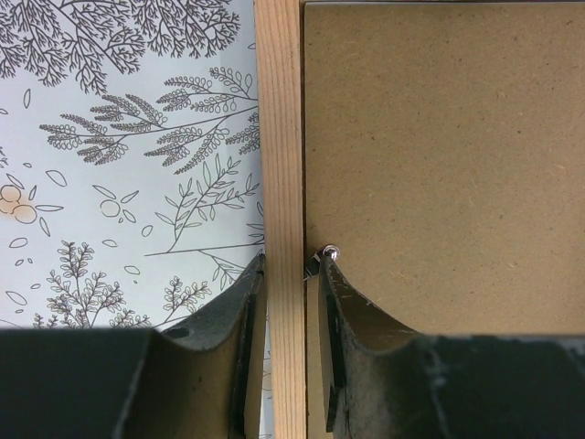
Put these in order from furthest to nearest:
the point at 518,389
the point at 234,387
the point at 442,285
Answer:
the point at 442,285 > the point at 234,387 > the point at 518,389

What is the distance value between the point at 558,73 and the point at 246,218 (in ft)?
0.448

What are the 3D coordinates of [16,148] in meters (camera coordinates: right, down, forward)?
(-0.114, -0.029, 0.144)

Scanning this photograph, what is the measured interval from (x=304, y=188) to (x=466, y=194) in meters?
0.069

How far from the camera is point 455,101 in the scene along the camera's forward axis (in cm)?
14.0

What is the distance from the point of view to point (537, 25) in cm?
13.2

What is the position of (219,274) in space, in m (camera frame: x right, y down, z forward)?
(-0.036, 0.025, 0.163)

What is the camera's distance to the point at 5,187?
149 millimetres

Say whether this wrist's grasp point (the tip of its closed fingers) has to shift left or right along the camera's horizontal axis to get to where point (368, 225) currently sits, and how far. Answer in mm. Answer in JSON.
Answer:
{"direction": "right", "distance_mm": 32}

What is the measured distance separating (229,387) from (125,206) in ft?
0.373

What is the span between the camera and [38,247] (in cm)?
15.7

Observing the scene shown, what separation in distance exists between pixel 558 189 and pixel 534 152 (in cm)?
2.1

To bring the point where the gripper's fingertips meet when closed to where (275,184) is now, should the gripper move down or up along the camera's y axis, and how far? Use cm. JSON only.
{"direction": "up", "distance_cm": 3.4}

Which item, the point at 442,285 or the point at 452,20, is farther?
the point at 442,285

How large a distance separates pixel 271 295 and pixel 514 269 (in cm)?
11.1

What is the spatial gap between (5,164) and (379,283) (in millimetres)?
166

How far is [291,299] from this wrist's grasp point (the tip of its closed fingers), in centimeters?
1.5

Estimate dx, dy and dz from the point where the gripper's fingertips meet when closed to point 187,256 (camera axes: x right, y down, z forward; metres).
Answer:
(-0.047, -0.004, 0.011)

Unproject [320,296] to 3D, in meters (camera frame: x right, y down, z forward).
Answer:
(0.009, 0.030, 0.142)

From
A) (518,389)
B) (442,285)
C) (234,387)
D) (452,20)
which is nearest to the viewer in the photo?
(518,389)

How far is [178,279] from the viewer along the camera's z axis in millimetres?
163

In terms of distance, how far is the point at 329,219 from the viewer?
154 mm

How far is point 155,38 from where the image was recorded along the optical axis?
134 millimetres

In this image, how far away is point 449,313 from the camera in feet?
0.552

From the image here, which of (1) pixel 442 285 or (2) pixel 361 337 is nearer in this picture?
(2) pixel 361 337

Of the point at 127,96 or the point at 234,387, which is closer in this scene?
the point at 234,387

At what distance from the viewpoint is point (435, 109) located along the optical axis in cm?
14.1
